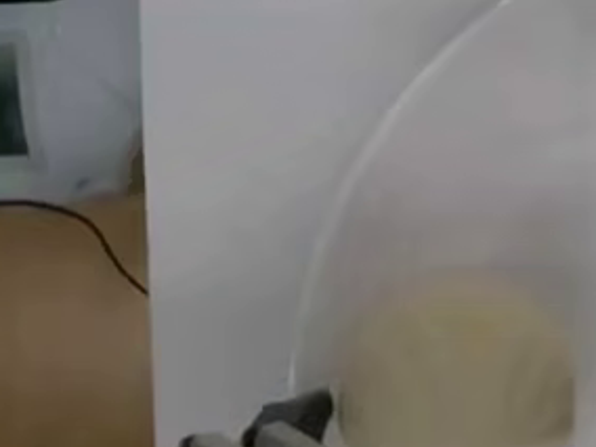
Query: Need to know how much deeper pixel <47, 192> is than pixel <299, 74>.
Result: About 59.7 cm.
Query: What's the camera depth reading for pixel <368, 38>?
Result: About 24.6 cm.
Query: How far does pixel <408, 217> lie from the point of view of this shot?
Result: About 23.0 cm.
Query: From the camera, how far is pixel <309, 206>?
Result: About 25.0 cm.
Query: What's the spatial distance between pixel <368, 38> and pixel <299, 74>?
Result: About 2.8 cm.
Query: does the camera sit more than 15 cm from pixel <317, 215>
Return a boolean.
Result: True
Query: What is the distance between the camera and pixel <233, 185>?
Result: About 25.6 cm.
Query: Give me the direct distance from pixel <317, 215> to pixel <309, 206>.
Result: About 0.4 cm.
